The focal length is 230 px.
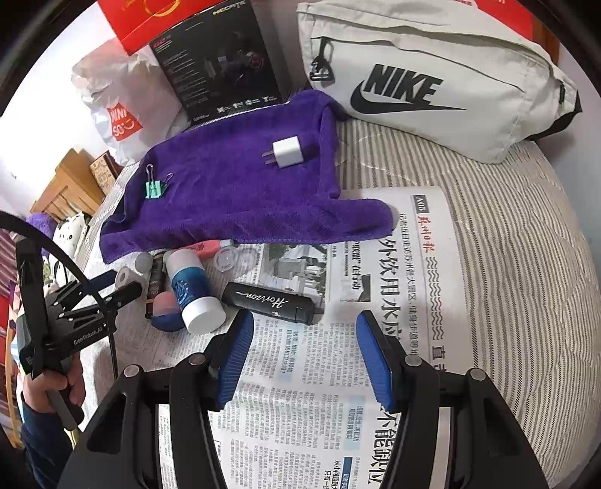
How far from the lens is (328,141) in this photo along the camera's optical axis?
0.713ft

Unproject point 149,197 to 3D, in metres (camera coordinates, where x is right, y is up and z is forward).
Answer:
(-0.247, 0.093, 0.295)

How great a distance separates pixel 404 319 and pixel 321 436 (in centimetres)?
10.6

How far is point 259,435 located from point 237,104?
0.493 m

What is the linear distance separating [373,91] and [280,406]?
33.2 centimetres

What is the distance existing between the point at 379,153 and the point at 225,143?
22.9cm

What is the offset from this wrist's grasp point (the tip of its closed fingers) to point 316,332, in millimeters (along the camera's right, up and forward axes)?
(7, -21, 38)

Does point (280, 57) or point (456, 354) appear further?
point (280, 57)

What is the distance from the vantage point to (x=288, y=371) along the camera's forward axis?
15.4 centimetres

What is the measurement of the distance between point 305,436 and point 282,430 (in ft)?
0.058

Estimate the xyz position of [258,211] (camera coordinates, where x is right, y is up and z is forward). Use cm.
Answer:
(-3.9, 3.7, 18.6)

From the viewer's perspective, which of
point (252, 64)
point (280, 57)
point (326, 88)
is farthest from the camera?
point (280, 57)

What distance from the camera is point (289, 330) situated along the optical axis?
0.569ft

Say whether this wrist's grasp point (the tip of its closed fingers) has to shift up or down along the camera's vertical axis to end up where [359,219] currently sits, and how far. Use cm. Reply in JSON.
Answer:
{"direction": "up", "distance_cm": 6.5}

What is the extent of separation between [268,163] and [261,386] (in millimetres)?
235

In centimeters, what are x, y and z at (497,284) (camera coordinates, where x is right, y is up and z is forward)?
(16.7, -2.4, 14.9)

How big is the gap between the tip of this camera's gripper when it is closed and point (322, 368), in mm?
51

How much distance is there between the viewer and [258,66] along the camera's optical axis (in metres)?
0.287

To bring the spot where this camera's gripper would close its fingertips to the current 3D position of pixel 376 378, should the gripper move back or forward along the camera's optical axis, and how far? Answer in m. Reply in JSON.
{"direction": "back", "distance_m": 0.054}

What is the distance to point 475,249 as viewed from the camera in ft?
0.552

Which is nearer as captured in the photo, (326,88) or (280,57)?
(326,88)

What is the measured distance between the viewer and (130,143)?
13.42 inches

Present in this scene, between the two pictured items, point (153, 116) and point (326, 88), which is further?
point (153, 116)

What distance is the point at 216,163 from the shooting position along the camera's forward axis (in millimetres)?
296

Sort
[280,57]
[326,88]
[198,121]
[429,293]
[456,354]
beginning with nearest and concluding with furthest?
[456,354], [429,293], [326,88], [280,57], [198,121]

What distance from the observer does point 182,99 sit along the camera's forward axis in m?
0.337

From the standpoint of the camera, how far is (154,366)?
173 mm
